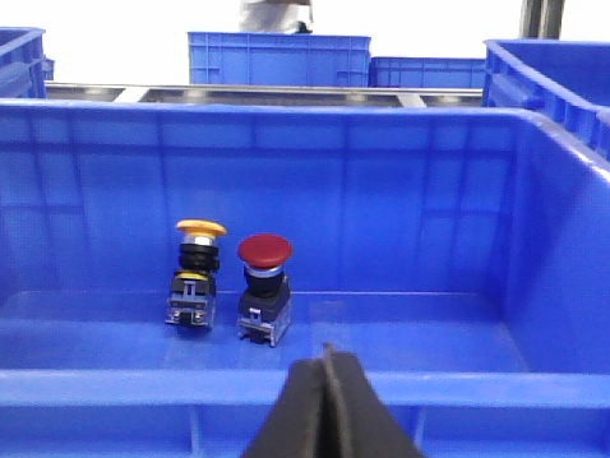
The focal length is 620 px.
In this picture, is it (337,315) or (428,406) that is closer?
(428,406)

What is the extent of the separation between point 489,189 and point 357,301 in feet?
0.461

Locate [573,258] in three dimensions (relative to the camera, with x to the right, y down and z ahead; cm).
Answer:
(16.5, 1.8, 38.1)

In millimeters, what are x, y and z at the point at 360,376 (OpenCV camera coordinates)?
(9, 24, 102)

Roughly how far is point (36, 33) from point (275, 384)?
579mm

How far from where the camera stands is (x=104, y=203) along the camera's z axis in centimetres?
49.1

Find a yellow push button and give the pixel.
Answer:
(197,273)

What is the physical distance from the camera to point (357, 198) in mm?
495

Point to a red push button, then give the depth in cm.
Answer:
[266,287], 45.0 cm

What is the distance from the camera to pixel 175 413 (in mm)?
187

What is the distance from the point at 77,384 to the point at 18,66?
1.589 ft

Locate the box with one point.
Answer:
[253, 388]

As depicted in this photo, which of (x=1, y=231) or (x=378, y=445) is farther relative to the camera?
(x=1, y=231)

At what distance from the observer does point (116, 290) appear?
0.523m

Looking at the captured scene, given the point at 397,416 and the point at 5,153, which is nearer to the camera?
the point at 397,416

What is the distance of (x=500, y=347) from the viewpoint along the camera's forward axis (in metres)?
0.468

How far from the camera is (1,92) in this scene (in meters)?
0.538

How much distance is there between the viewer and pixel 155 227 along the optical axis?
50.0 cm

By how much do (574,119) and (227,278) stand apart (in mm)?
295

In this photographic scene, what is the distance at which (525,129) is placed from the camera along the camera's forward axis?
0.464m
